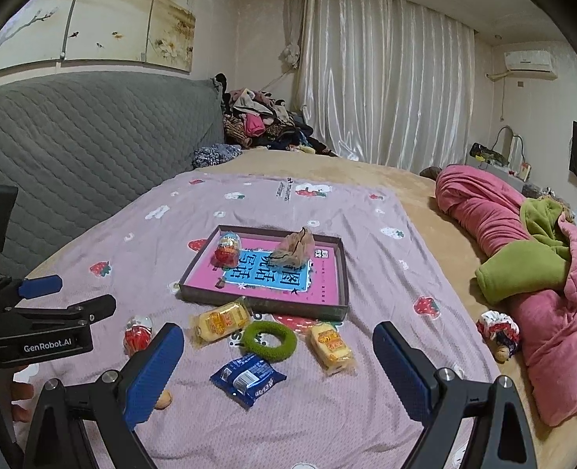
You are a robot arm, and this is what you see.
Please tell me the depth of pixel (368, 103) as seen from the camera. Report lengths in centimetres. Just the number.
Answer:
226.7
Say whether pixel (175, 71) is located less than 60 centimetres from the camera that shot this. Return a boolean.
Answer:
False
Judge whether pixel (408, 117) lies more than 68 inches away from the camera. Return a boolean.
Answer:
True
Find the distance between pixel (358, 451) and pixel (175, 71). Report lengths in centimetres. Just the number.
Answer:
203.2
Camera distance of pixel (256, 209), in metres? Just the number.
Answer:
0.726
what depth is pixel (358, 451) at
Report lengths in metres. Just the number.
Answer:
0.184
